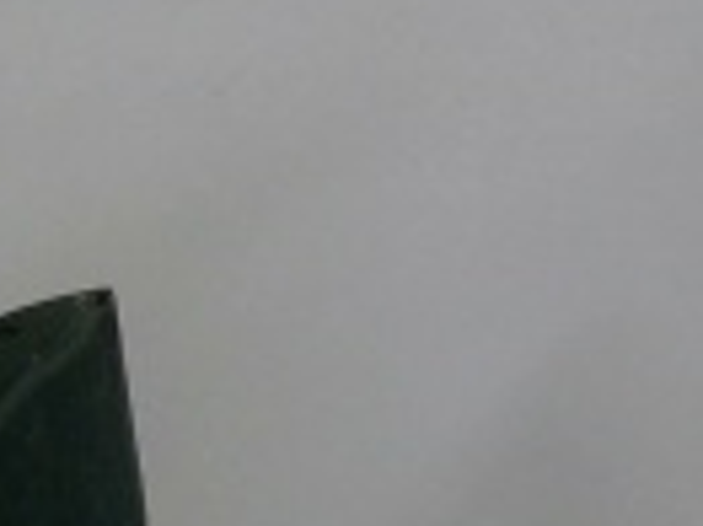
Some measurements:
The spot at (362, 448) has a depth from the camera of 18 cm.
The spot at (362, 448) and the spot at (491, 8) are 10 cm apart.
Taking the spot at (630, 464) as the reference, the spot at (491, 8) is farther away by 6 cm.
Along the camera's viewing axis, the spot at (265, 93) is 22 cm out.
